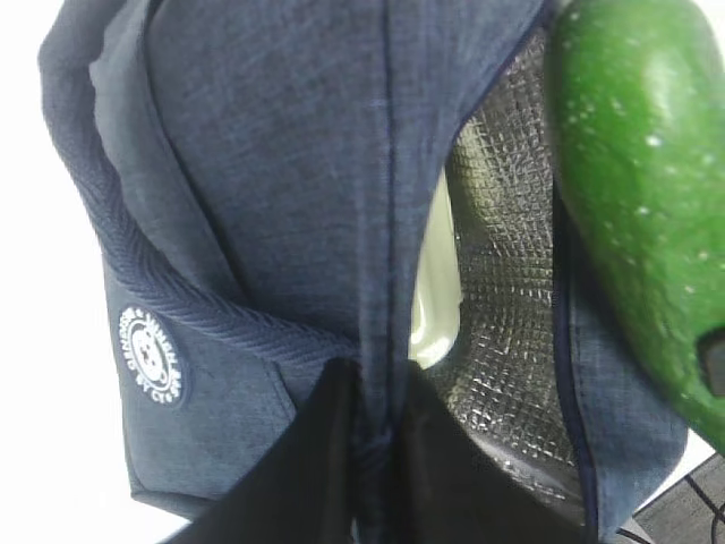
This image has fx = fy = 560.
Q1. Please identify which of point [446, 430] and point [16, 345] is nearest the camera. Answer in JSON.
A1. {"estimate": "point [446, 430]"}

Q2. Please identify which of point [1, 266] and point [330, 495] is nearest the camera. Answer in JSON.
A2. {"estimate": "point [330, 495]"}

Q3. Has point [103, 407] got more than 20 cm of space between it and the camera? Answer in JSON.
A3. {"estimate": true}

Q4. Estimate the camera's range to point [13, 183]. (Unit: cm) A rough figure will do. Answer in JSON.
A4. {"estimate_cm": 23}

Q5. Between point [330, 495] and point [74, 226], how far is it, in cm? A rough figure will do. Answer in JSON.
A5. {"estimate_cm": 21}

